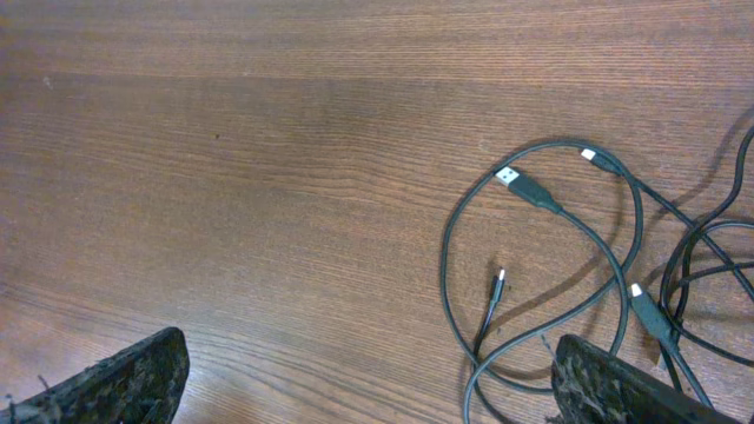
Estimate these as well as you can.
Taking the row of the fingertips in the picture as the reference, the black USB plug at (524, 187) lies above it.
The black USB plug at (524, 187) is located 21 centimeters from the end effector's fingertips.
